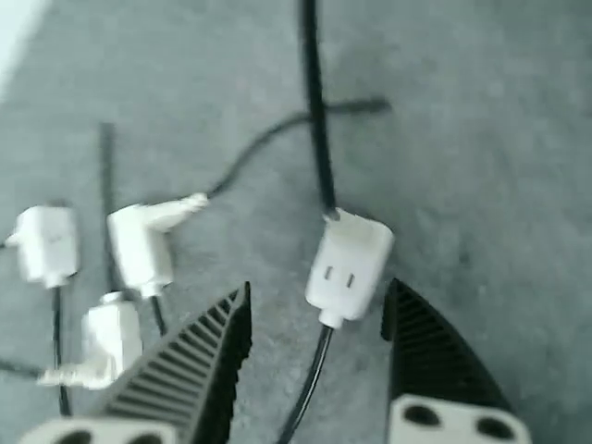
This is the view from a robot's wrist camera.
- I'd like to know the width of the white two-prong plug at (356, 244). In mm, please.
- 33 millimeters
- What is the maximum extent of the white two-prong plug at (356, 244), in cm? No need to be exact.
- 6 centimeters
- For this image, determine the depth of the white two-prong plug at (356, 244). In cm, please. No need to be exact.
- 20 centimeters
